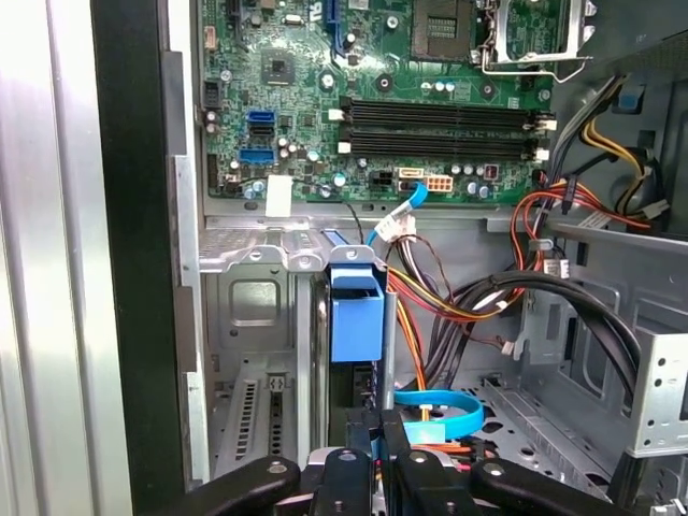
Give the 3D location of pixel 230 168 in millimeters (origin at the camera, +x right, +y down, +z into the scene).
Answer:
(-76, -64, 286)

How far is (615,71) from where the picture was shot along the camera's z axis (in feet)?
0.951

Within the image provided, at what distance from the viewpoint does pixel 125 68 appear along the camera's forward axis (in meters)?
0.128

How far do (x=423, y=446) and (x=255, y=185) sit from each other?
19.4 centimetres

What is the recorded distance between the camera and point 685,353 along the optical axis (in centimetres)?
19.0

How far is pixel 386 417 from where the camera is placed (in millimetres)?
140

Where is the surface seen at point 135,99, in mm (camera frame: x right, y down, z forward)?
(-64, -51, 130)

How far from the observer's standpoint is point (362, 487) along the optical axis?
90mm

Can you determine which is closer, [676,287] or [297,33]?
[676,287]

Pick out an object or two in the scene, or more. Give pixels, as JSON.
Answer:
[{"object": "blue flat cable", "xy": [440, 400]}]

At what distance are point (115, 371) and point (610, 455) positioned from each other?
277mm

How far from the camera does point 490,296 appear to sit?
11.41 inches

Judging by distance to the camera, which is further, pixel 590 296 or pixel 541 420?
pixel 541 420

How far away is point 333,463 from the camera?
0.340ft

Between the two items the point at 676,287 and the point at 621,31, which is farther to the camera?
the point at 621,31

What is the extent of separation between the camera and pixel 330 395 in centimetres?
18.0

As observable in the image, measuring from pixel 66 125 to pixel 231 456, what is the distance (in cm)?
17.8

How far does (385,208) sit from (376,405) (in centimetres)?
16.8
